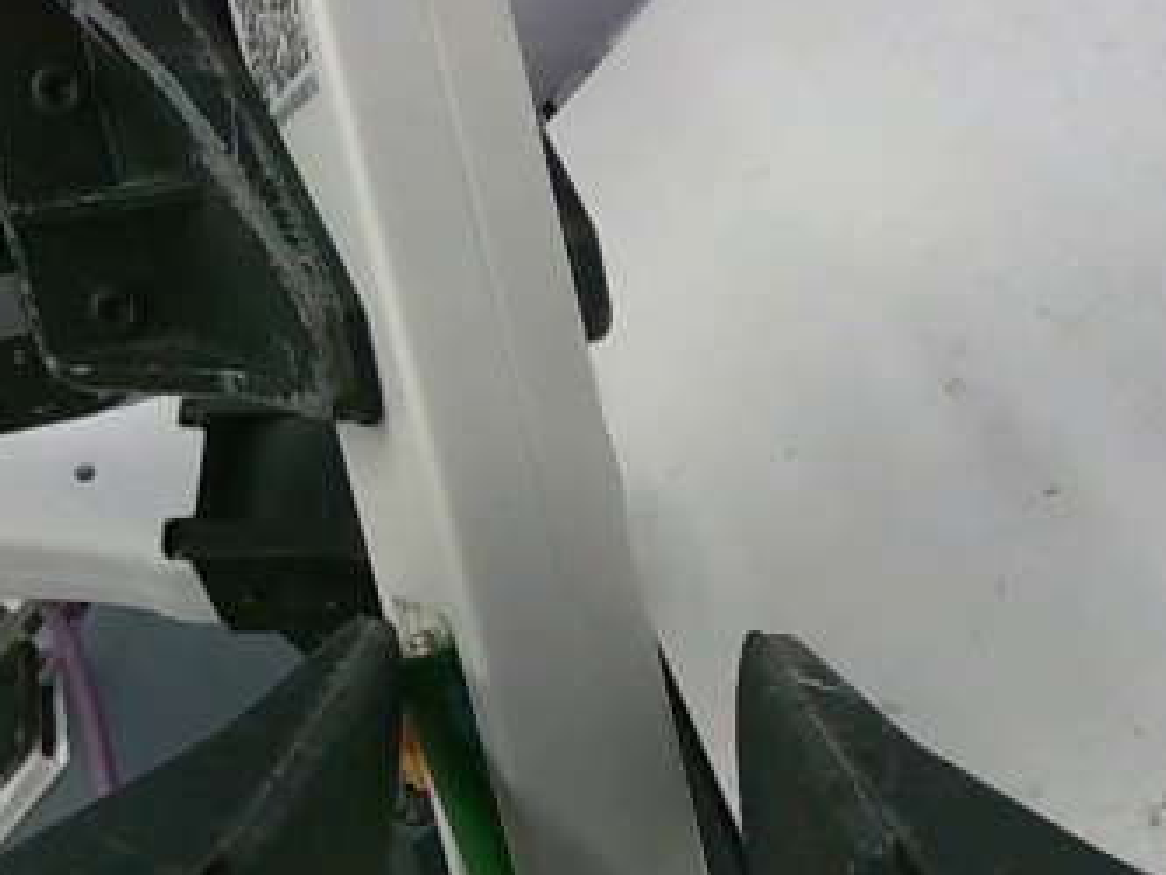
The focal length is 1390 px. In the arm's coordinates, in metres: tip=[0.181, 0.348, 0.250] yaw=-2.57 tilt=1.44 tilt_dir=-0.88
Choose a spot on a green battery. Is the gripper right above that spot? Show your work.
Green battery: pixel (442, 715)
Going straight down, the gripper lands at: (567, 658)
Error right in the picture ≈ -0.011 m
Error up in the picture ≈ -0.006 m
Picture right, in the arm's axes = (cos(yaw), sin(yaw)) = (cos(-2.57), sin(-2.57)) = (-0.841, -0.541)
Picture up, in the arm's axes = (-sin(yaw), cos(yaw)) = (0.541, -0.841)
Move = error right × picture right + error up × picture up = -0.011 × (-0.841, -0.541) + (-0.006) × (0.541, -0.841) = (0.006, 0.011) m
Goal = tip + move = (0.181, 0.348) + (0.006, 0.011) = (0.187, 0.359) m
Distance to move = √(0.006² + 0.011²) = 0.013 m
Lined up (within 0.02 m)? 0.013 < 0.02, so yes
